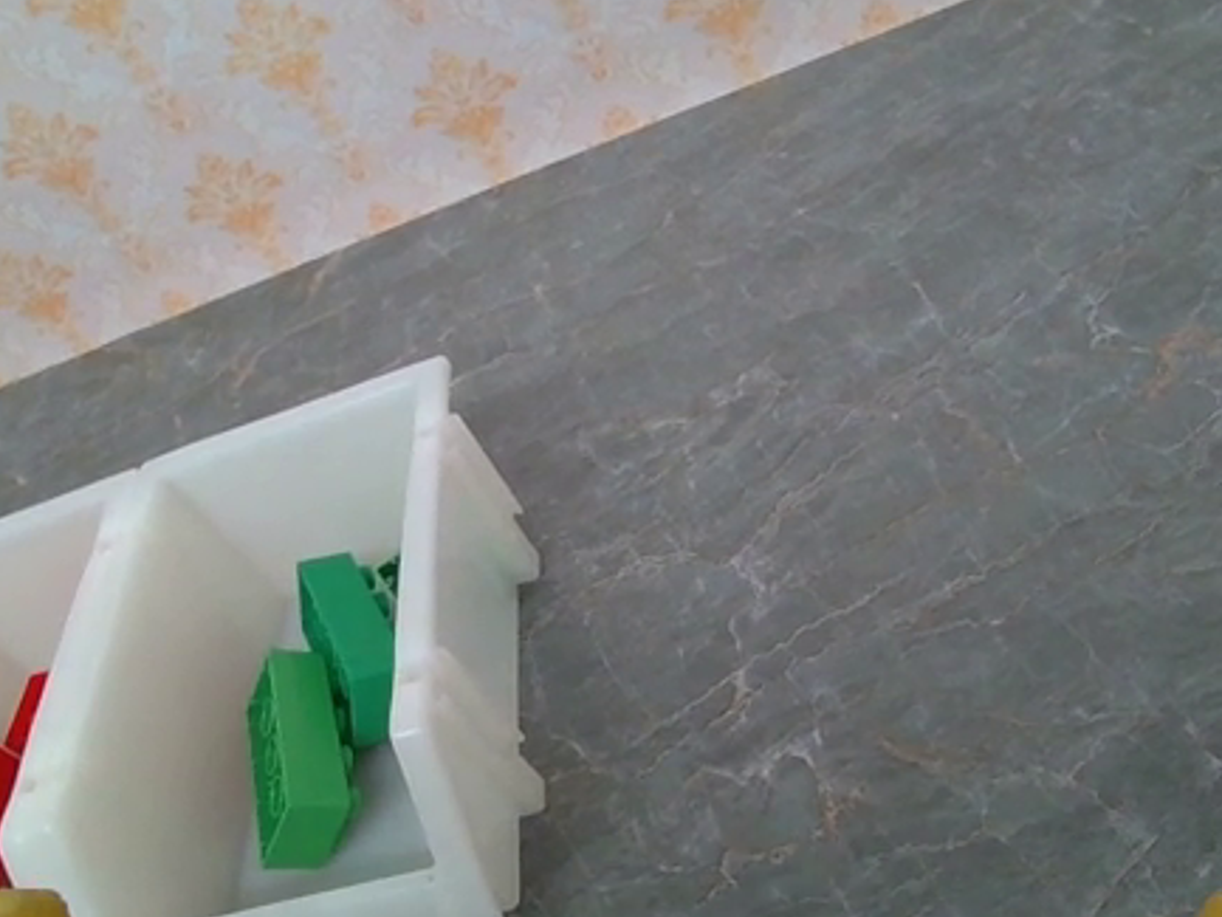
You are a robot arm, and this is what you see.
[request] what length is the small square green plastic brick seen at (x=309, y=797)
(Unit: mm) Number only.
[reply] 68
